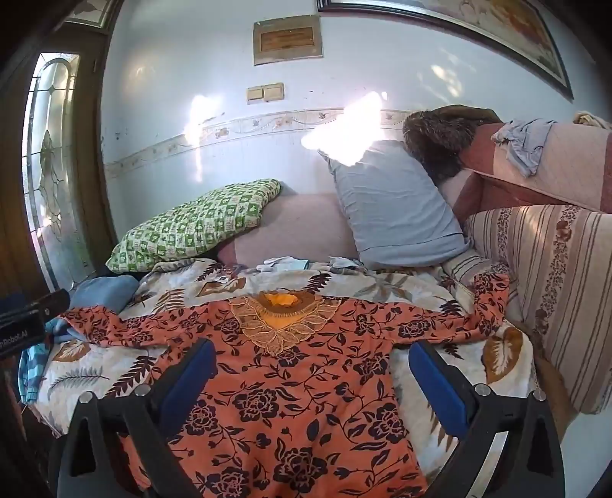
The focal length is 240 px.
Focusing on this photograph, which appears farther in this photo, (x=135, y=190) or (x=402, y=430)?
(x=135, y=190)

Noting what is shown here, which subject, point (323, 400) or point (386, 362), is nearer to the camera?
point (323, 400)

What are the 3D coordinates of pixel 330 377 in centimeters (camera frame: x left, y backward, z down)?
(-3.4, -37.5, 18.4)

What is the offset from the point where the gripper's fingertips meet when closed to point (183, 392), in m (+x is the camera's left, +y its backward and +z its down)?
(0.050, 0.057, 0.011)

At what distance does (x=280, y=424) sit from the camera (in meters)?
0.299

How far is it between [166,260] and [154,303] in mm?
204

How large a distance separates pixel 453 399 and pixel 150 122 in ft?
5.001

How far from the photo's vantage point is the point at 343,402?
1.046ft

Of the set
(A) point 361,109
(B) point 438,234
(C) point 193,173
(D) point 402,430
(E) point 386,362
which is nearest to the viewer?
(D) point 402,430

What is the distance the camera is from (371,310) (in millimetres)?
553

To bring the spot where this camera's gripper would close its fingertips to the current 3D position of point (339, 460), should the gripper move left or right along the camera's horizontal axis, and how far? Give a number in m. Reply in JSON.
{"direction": "right", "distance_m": 0.038}

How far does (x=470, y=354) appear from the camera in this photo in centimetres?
37.9

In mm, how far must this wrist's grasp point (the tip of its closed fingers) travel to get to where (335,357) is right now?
331

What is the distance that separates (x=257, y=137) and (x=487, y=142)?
0.959 metres

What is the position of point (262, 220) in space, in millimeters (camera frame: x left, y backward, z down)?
(174, -827, -177)

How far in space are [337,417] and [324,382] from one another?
7.2cm

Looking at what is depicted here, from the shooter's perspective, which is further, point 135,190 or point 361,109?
point 135,190

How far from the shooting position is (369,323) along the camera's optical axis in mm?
508

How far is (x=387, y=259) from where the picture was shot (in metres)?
0.644

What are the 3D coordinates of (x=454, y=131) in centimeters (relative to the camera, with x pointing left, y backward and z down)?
(-54.8, -66.1, -52.7)

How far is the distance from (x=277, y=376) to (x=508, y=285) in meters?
0.604

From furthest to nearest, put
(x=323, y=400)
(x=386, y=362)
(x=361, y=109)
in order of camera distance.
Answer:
(x=361, y=109) > (x=386, y=362) > (x=323, y=400)

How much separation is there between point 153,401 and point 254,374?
0.365 m

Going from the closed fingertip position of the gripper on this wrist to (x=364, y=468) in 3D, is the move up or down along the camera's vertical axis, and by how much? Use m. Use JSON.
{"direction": "down", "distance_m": 0.225}

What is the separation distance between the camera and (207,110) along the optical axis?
880 mm

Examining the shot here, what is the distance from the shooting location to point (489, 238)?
59.7 centimetres

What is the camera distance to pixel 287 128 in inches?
36.19
